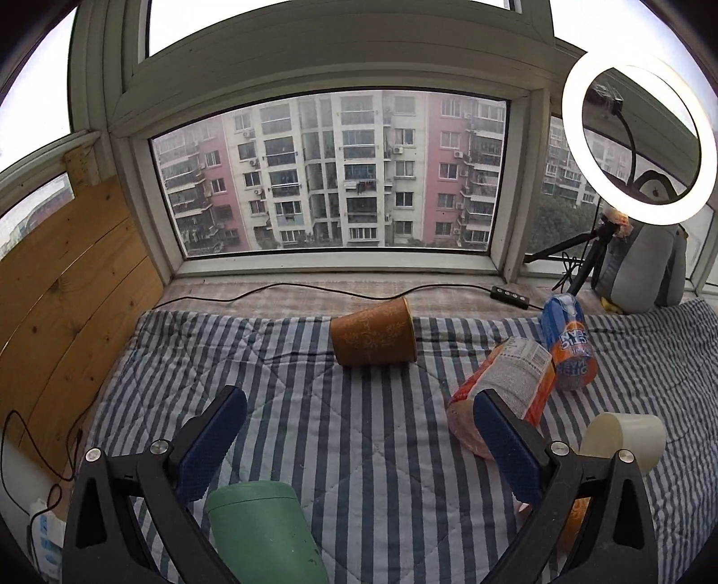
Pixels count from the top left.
Is the patterned brown cup at (373, 333) more than 200 mm in width? Answer: No
Distance of the patterned brown cup at (373, 333) from the lens? (Unit: mm) Tell me briefly. Answer: The camera is 276 mm from the patterned brown cup at (373, 333).
Between the patterned brown cup at (373, 333) and the green flask at (264, 530), what's the distance? (Unit: mm) Tell me briefly. Answer: I get 205 mm.
